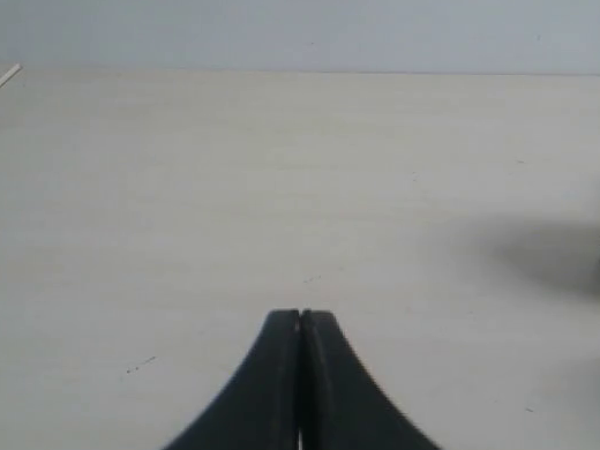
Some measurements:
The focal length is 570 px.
Can you estimate how far pixel (x=532, y=263) is from pixel (x=579, y=339) (cm)?
Answer:
6.2
Is pixel (x=439, y=232) less than 20 centimetres away from where the picture was taken?
Answer:
No
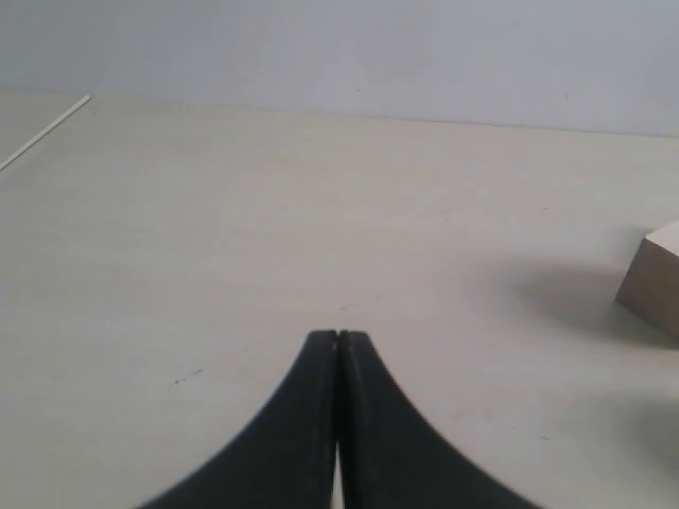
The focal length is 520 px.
Can you estimate how far pixel (x=185, y=378) is from pixel (x=271, y=489) (cm)?
Answer:
25.7
Is pixel (x=185, y=378) less than 50 centimetres away from where the picture was taken?
Answer:
Yes
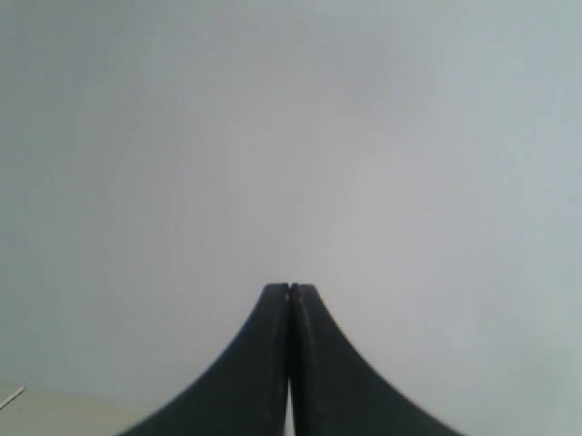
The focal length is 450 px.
Can you estimate how far pixel (x=88, y=148) is from pixel (x=566, y=180) (cm)?
Answer:
60.7
Is pixel (x=461, y=342) less than 90 centimetres away from where the picture was taken?
Answer:
Yes
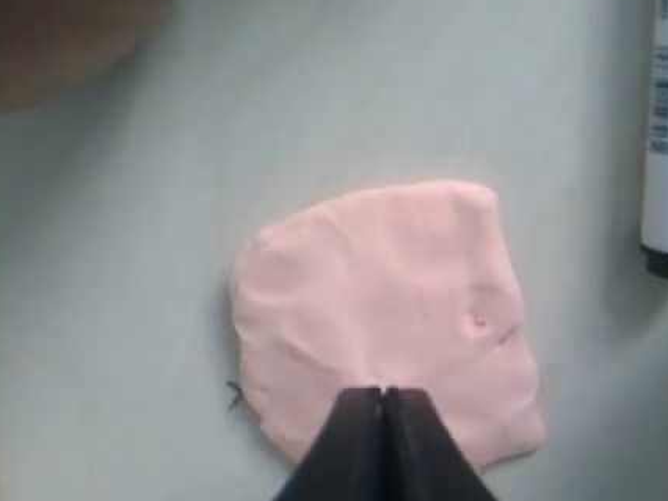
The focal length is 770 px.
Can you estimate how far pixel (x=270, y=154) is from pixel (x=502, y=263) (cm)?
Answer:
5.4
Is pixel (x=648, y=28) less than 9 centimetres away from where the picture was taken?
Answer:
No
